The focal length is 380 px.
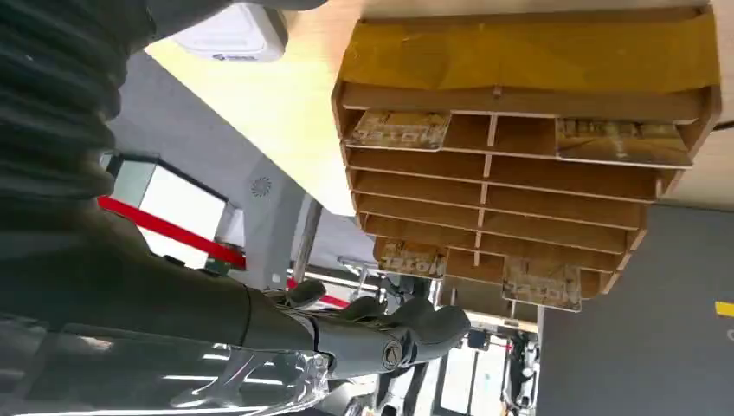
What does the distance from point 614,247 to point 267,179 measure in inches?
57.35

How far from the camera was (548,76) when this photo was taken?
0.695 feet

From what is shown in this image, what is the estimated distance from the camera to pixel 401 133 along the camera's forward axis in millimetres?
217

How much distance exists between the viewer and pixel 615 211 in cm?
24.7

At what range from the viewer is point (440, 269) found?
303mm

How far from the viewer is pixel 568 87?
0.678 ft

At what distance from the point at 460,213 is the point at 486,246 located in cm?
3.8

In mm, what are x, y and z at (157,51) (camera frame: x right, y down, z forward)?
(-197, -150, 350)

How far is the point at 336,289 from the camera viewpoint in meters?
7.241

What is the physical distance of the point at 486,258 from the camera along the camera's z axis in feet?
1.076

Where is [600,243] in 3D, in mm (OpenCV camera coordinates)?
(166, 23, 265)

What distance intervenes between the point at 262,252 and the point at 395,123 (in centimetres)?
133.0

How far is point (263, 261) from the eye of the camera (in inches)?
57.18

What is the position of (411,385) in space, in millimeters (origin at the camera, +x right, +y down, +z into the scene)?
(224, 880, 1887)

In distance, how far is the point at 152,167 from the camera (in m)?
3.133
